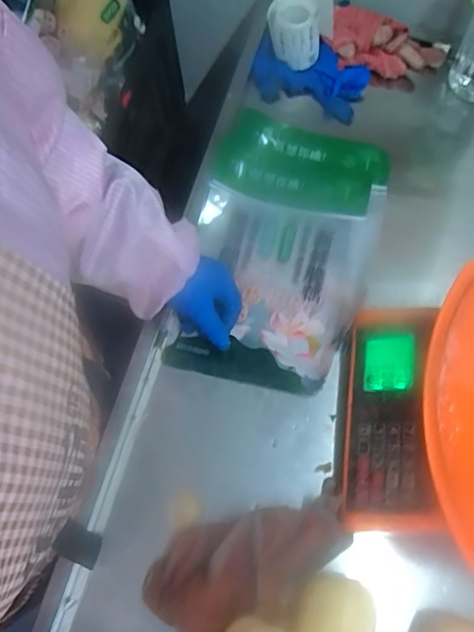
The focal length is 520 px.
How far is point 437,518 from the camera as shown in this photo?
1.462 ft

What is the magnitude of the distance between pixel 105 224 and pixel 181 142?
0.576 metres

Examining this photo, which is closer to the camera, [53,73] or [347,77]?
[53,73]

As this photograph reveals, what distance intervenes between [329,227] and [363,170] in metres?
0.100

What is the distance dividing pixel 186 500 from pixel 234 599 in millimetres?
112

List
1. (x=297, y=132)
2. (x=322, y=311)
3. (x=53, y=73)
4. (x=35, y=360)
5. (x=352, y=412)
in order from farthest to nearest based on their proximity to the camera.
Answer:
(x=297, y=132) > (x=322, y=311) > (x=352, y=412) > (x=53, y=73) > (x=35, y=360)

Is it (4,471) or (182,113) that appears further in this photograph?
(182,113)

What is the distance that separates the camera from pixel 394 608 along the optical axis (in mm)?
587

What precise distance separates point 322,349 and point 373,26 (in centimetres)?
47.1

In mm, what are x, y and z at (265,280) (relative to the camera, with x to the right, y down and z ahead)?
(37, -40, 632)

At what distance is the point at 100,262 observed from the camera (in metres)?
0.494

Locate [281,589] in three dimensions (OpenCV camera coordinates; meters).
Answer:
(0.044, 0.262, 0.481)

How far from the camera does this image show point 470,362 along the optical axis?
1.564 ft

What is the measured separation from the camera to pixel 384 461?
19.72 inches

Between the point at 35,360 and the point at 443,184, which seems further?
the point at 443,184

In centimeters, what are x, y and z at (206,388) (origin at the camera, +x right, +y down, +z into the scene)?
(-3.3, 8.4, 59.4)

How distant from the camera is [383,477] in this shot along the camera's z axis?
0.497m

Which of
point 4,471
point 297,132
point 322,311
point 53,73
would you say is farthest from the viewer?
point 297,132

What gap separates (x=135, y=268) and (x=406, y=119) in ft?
1.777

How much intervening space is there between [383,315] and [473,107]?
1.273 ft

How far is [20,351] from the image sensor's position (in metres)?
0.280

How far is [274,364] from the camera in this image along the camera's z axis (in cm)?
59.2

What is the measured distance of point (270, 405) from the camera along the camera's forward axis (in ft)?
1.901
